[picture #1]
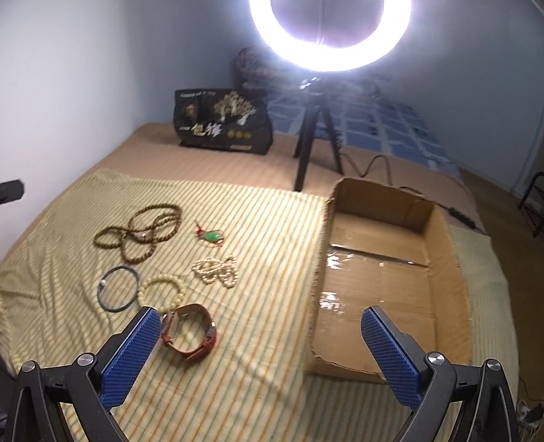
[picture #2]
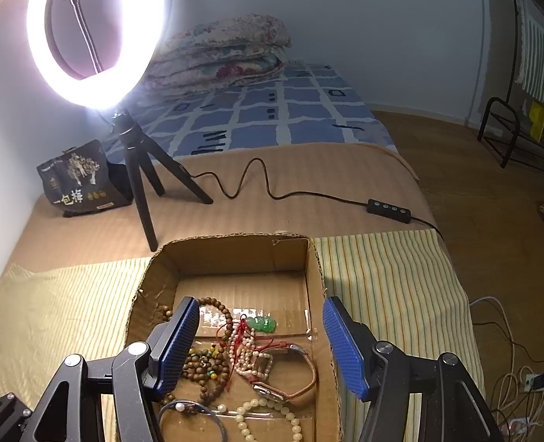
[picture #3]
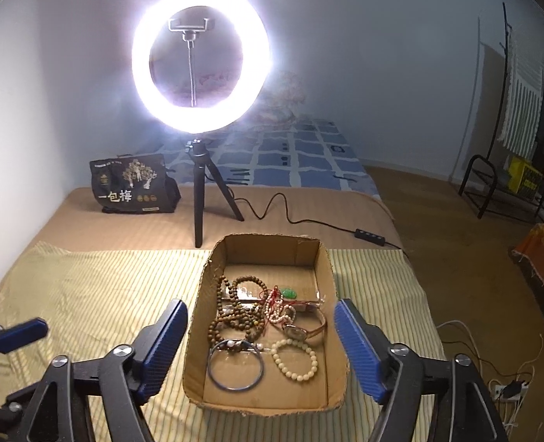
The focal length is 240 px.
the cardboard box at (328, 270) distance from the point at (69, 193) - 824 millimeters.
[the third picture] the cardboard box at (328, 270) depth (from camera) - 328 millimeters.
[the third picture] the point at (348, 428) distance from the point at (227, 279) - 269 millimeters.
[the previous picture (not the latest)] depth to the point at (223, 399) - 175 millimeters.
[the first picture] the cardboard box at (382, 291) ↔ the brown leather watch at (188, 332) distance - 230 millimeters.
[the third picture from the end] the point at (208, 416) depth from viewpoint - 159 millimeters.
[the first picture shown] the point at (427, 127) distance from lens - 906 millimeters.
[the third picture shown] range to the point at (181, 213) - 537 millimeters.
